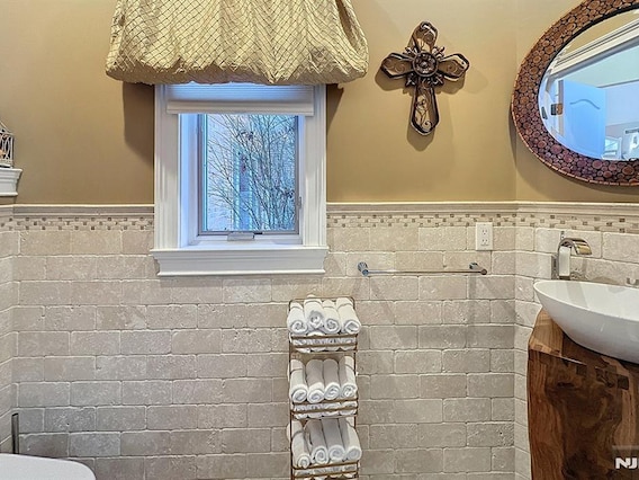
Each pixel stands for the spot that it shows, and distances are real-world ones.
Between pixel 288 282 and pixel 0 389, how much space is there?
1.22 meters

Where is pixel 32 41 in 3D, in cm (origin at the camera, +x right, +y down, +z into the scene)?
(-116, -80, 183)

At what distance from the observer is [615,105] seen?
5.38ft

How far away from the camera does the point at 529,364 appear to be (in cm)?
141

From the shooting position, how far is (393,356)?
194cm

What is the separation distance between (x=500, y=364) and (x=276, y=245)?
1.11 metres

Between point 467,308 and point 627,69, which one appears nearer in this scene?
point 627,69

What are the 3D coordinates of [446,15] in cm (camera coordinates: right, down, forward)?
(54, -96, 192)

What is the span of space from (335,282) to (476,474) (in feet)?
3.46

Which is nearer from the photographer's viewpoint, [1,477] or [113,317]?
[1,477]

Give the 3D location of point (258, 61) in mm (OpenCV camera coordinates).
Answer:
(-222, -645, 1629)

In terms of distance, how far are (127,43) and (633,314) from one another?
197 cm

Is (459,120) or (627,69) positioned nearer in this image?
(627,69)

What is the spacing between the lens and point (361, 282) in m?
1.93

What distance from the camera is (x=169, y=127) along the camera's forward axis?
6.10 feet

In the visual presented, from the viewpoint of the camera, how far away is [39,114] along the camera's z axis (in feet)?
6.03

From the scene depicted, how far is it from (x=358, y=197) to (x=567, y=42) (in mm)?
1021

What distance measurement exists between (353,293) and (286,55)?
98 cm

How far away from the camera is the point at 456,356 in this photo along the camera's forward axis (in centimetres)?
195

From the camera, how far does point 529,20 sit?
1877 mm

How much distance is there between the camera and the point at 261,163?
2063 millimetres
